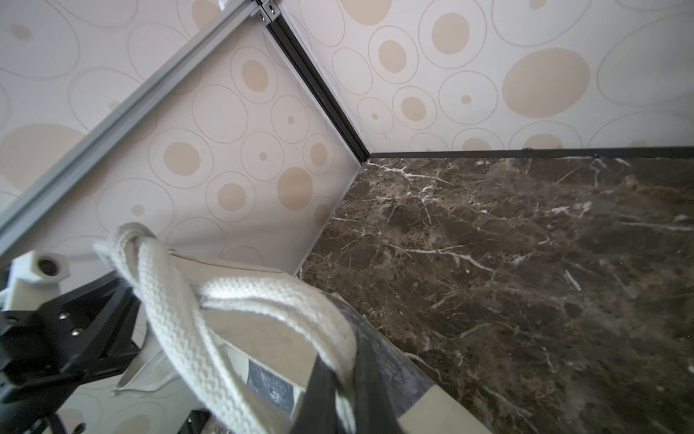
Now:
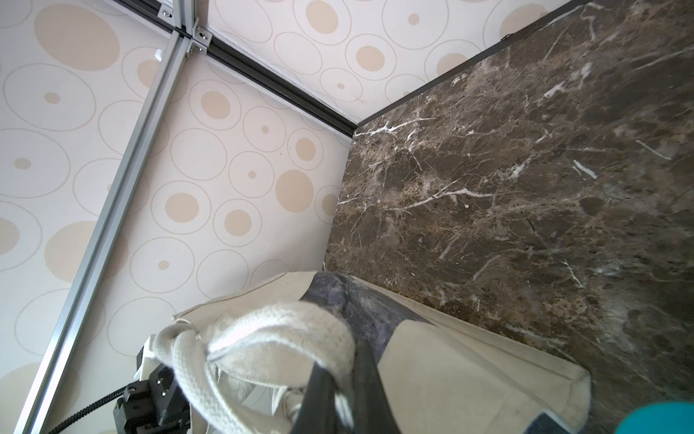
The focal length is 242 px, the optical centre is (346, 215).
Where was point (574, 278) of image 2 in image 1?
[549, 363]
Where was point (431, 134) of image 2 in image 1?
[446, 196]
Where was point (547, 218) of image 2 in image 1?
[536, 307]
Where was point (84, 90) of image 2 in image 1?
out of view
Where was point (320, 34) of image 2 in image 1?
[383, 68]
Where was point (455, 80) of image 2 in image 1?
[479, 162]
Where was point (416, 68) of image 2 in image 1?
[447, 136]
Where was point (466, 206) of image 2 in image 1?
[467, 271]
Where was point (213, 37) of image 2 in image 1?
[280, 15]
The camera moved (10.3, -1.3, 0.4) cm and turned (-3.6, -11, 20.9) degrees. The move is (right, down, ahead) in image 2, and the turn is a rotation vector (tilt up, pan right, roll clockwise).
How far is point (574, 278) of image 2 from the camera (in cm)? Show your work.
In image 1: (549, 363)
Lens distortion: small, but non-square pixels can throw off triangulation
Estimated depth ≈ 22.0 cm
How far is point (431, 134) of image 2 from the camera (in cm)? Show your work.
In image 1: (446, 196)
Lens distortion: small
With the camera's turn undone = (446, 196) rotated by (3.6, 11, -20.9) degrees = (488, 131)
Disparity in x = 488 − 431 = 57 px
Pixels from centre = 488 − 346 = 142 px
Depth = (focal length × move right − pixels from centre × move ahead) ÷ disparity = (242 × 10.3 − 142 × 0.4) ÷ 57 = (2492.6 − 56.8) ÷ 57 = 2435.8 ÷ 57 = 42.7 cm
